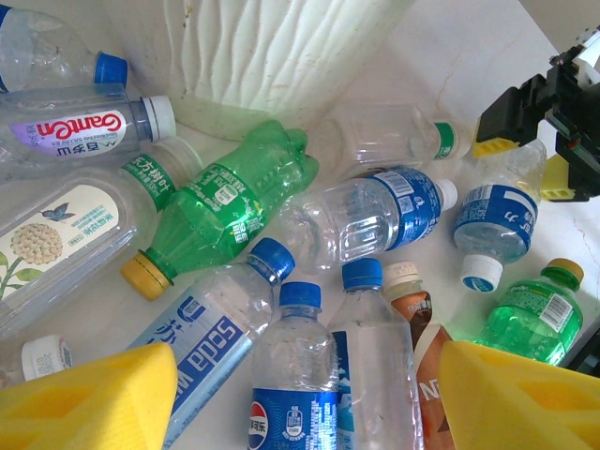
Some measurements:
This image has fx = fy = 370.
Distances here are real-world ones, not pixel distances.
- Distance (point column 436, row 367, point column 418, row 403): 2.9 centimetres.
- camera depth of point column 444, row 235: 35.7 centimetres.
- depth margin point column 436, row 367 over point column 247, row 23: 6.3 centimetres.
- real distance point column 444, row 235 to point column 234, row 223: 21.9 centimetres.
